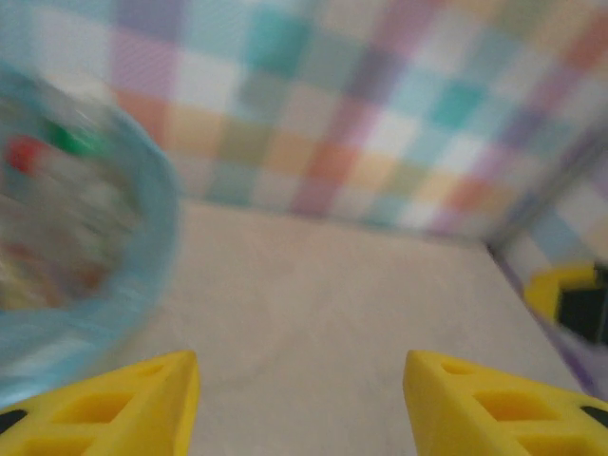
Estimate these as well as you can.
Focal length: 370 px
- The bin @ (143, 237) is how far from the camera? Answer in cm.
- 26.7 cm
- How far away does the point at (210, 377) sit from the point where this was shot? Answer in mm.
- 464 mm
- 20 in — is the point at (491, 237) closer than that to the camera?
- no
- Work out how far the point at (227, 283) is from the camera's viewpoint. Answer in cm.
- 57.6 cm
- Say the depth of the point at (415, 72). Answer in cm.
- 60.9 cm
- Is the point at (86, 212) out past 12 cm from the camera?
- yes
